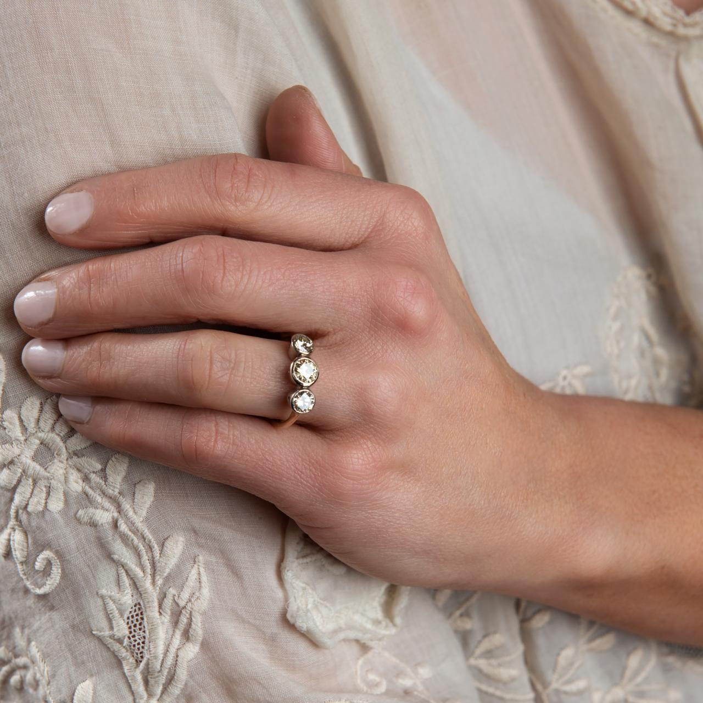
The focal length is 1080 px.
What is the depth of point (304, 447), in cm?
22.9
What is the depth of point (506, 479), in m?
0.259
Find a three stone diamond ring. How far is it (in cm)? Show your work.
Pixel: (301, 379)
Edge pixels: (290, 426), (305, 334)
Apparent size = sqrt((305 - 290)^2 + (426 - 334)^2) = 93 px
Real size: about 1.9 cm
Depth = focal length * real size / apparent size = 1080 * 1.9 / 93 = 22.1 cm
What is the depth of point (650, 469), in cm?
29.1
